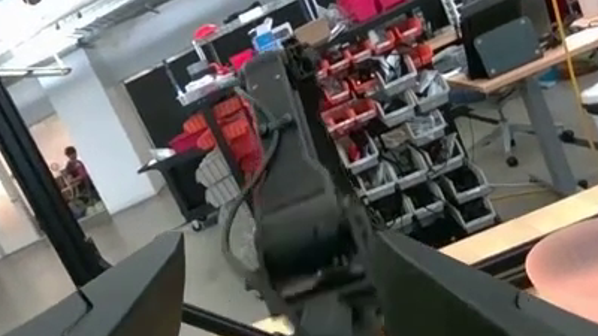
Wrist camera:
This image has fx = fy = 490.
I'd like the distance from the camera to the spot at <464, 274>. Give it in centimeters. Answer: Around 9 centimeters.
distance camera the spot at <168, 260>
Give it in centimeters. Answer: 9 centimeters, roughly.
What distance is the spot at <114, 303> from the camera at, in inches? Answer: The spot at <114, 303> sits about 3 inches away.
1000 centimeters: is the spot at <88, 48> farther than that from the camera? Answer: no
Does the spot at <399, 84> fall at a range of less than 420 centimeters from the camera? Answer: yes
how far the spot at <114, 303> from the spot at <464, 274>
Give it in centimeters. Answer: Just about 6 centimeters.
